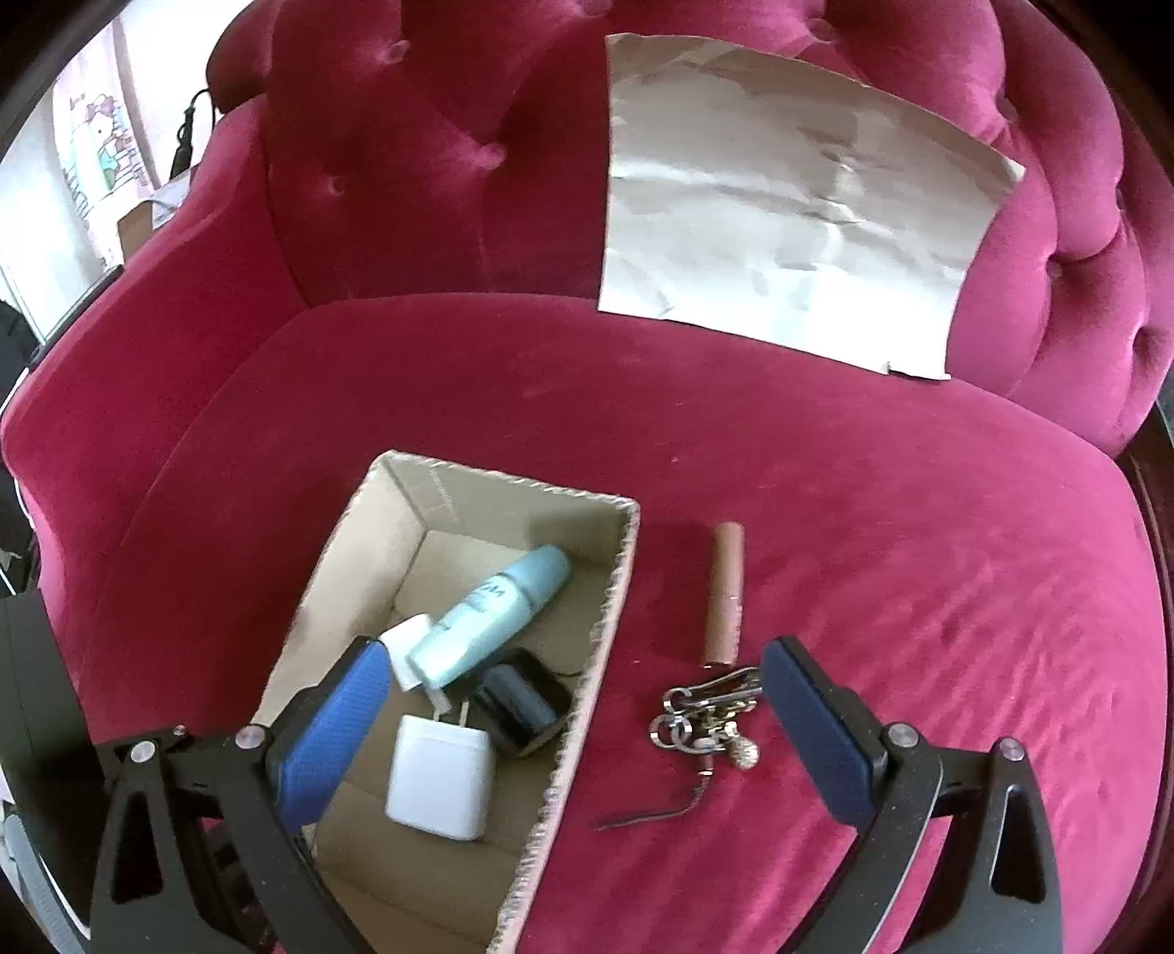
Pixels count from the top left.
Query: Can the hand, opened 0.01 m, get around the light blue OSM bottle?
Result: No.
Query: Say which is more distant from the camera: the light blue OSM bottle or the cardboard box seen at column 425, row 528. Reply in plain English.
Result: the cardboard box
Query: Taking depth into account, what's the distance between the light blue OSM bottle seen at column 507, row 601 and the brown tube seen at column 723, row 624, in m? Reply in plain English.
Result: About 0.098 m, straight-line.
